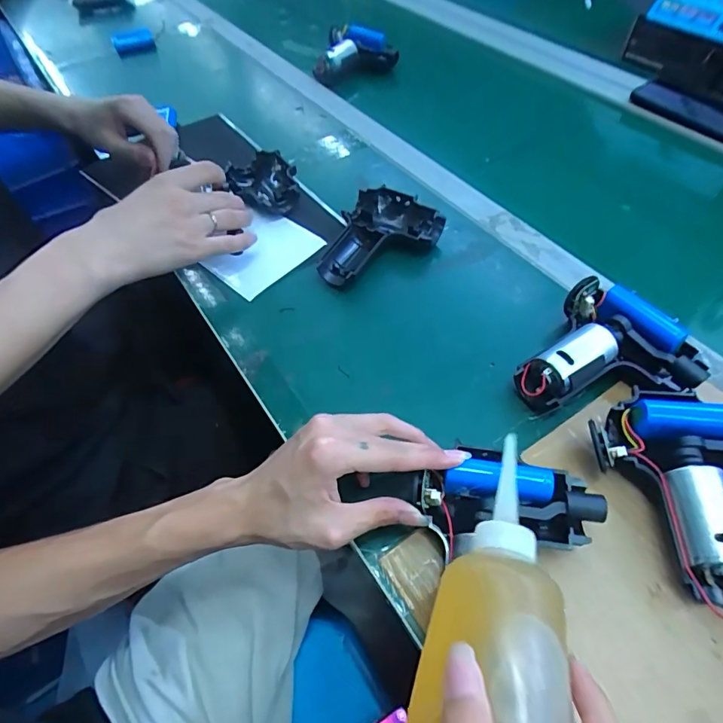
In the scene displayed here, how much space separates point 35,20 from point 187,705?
1155 millimetres

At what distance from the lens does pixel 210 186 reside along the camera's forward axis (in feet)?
1.443

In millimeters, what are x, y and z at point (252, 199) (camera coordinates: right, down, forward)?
(-124, -184, 526)

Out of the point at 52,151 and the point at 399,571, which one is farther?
the point at 52,151

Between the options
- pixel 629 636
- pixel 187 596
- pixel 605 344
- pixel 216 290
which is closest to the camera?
pixel 629 636

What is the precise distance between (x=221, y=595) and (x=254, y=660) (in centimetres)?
6.5

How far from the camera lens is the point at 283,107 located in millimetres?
690

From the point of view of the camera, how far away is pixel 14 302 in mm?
335

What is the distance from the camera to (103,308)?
46.1 centimetres

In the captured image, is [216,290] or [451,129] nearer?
[216,290]

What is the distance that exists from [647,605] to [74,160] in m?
0.991

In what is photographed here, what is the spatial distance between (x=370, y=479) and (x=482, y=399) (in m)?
0.156

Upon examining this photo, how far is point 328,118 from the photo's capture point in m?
0.655

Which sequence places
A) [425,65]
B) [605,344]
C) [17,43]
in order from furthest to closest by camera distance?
[17,43]
[425,65]
[605,344]

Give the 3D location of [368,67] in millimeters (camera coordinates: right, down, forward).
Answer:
(12, -494, 775)

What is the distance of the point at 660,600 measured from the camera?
285 millimetres

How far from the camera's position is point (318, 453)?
274 millimetres

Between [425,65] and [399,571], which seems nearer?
[399,571]

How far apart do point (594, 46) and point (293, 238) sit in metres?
0.959

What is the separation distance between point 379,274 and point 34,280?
29.2 cm

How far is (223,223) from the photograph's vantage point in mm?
438

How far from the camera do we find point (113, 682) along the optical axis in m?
0.406

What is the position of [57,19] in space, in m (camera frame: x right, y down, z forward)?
(-0.565, -0.635, 0.858)
